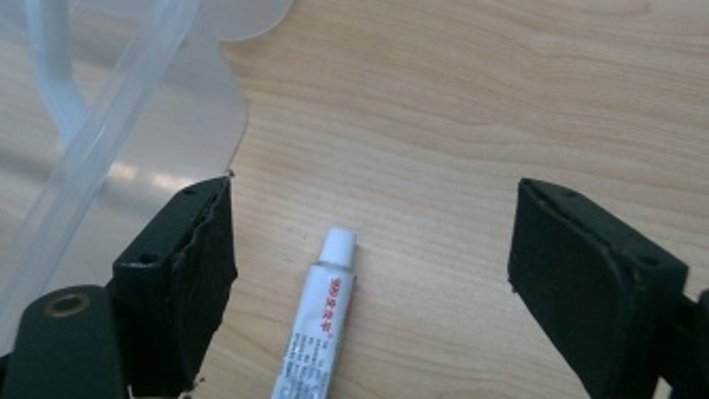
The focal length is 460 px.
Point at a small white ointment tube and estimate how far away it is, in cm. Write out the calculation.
Location: (291, 395)
Edge pixels: (293, 327), (339, 342)
Apparent size = √((339 − 293)² + (342 − 327)²) = 48 px
Physical size ≈ 2.0 cm
Distance from the camera = focal length × physical size ÷ apparent size = 460 × 2.0 ÷ 48 = 19.2 cm
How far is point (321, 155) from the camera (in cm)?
23.4
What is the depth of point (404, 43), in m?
0.252
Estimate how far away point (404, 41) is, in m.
0.253
